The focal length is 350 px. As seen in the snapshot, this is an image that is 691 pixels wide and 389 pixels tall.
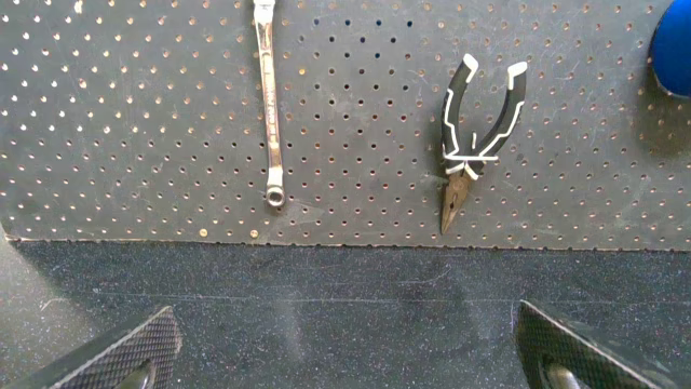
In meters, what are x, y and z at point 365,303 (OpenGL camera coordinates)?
(0.023, -0.091, -0.297)

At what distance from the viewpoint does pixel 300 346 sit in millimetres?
261

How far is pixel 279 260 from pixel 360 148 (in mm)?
134

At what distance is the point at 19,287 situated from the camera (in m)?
0.31

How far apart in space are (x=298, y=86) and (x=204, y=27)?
0.299ft

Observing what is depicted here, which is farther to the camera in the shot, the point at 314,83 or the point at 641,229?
the point at 641,229

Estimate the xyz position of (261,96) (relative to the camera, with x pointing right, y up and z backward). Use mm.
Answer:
(-68, 88, -311)

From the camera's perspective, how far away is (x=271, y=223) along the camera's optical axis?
1.163 feet

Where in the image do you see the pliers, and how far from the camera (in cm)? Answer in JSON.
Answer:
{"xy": [469, 136], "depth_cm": 31.9}

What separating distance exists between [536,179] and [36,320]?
449 mm

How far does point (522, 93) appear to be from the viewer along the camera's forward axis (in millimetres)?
262

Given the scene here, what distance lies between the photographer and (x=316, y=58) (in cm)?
29.9

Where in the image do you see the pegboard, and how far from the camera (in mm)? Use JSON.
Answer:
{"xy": [129, 141], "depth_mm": 327}

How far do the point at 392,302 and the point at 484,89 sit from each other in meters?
0.20

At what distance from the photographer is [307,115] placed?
0.32 metres

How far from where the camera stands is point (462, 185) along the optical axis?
324 millimetres

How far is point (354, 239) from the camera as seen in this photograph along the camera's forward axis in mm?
359

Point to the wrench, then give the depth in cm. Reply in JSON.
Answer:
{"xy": [270, 108], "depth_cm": 31.0}

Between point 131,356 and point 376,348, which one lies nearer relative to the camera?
point 131,356

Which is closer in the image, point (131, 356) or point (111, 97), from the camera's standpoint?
point (131, 356)
